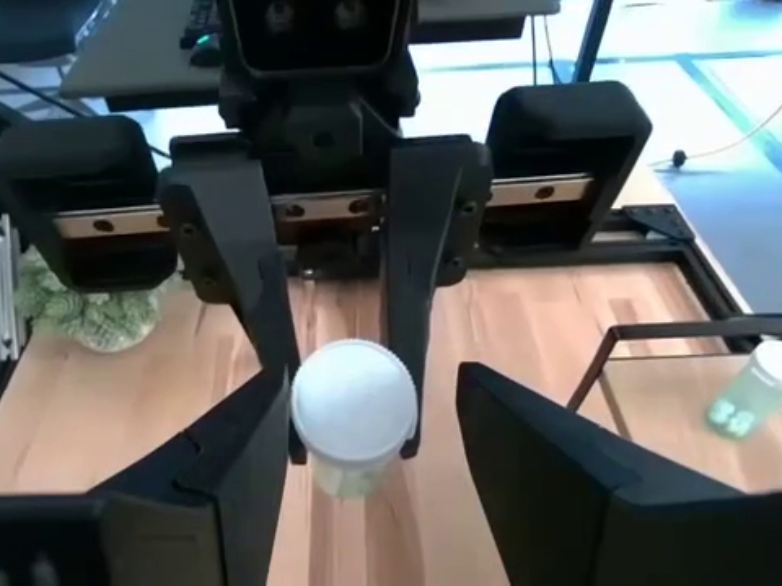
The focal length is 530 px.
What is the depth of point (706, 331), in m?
0.315
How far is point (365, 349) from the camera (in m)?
0.112
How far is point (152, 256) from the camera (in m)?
0.173
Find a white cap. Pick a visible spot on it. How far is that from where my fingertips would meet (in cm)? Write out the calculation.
Where the fingertips would meet: pixel (382, 383), depth: about 10.9 cm
White cap: pixel (355, 409), depth: about 10.7 cm
Forward = object depth - fingertip depth = 10.7 - 10.9 = -0.2 cm
Right of the fingertips: about -0.6 cm
Down from the fingertips: about 0.5 cm
Total distance = sqrt(forward^2 + right^2 + down^2) = sqrt((-0.2)^2 + (-0.6)^2 + 0.5^2) = 0.8 cm
